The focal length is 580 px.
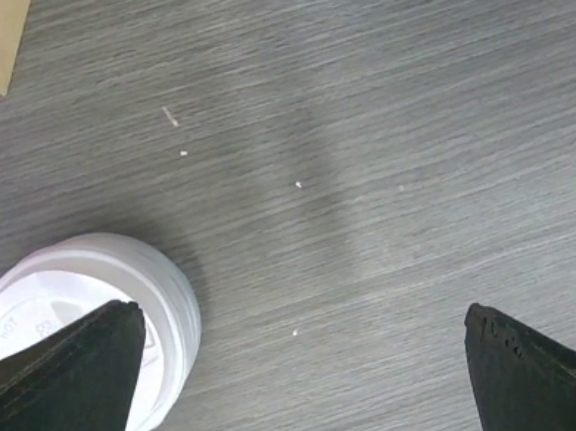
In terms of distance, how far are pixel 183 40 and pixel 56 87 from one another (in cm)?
6.2

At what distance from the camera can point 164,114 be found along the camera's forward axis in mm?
273

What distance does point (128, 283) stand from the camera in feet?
0.77

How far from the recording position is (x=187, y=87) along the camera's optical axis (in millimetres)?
272

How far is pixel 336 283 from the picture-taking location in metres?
0.28

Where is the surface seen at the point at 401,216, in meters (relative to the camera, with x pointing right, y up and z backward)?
(0.055, -0.001, -0.280)

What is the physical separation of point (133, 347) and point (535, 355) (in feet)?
0.30

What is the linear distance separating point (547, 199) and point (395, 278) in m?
0.09

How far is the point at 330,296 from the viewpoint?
0.28m

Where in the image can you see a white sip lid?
(64, 318)

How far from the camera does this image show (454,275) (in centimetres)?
28.3

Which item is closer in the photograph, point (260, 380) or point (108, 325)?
point (108, 325)

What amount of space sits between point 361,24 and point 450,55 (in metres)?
0.04

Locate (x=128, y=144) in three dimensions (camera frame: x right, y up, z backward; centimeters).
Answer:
(-7.4, 3.3, -27.4)

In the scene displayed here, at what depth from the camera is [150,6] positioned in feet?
0.88

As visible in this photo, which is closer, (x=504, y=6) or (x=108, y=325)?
(x=108, y=325)

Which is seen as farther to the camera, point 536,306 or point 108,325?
point 536,306

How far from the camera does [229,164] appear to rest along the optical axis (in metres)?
0.28
